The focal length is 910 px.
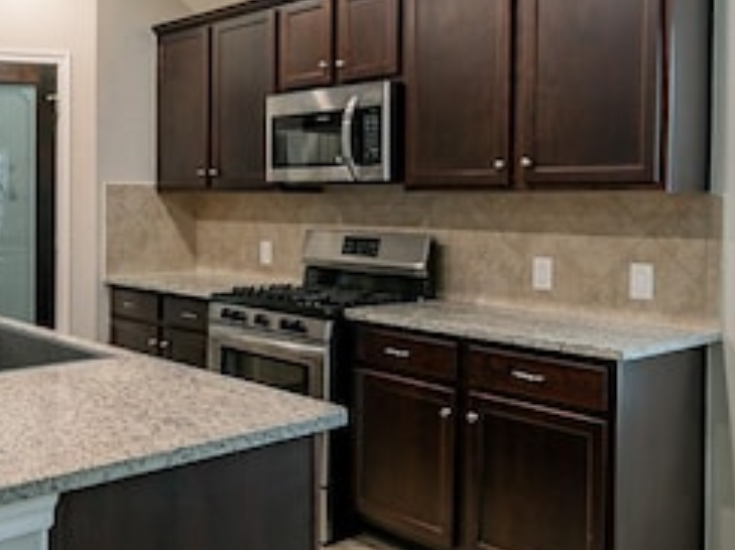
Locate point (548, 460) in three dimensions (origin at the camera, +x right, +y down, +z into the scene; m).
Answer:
(0.57, 0.60, 3.17)

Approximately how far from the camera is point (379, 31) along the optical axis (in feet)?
12.9

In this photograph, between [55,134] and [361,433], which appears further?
[55,134]

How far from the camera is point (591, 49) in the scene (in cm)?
326

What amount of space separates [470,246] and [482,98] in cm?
75

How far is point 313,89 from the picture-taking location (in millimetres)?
4192

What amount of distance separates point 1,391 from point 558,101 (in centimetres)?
224

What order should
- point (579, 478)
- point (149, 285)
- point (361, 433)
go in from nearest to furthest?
point (579, 478), point (361, 433), point (149, 285)

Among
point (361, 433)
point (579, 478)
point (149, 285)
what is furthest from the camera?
point (149, 285)

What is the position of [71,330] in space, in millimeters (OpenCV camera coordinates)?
(-1657, 312, 4916)

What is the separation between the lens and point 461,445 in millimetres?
3413

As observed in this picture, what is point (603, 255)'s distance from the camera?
3.67 meters

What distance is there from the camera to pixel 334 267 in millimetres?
4481

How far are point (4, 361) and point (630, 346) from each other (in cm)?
197

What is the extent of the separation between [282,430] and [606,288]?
2200mm

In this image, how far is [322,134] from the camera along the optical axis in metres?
4.15

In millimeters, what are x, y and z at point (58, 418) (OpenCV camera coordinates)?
(-596, 276, 1702)

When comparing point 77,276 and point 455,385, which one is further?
point 77,276

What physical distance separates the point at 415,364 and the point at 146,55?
8.71ft

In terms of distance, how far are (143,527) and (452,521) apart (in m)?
2.01

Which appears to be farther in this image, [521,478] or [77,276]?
[77,276]

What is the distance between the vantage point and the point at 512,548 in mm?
3308

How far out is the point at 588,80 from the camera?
10.8 ft
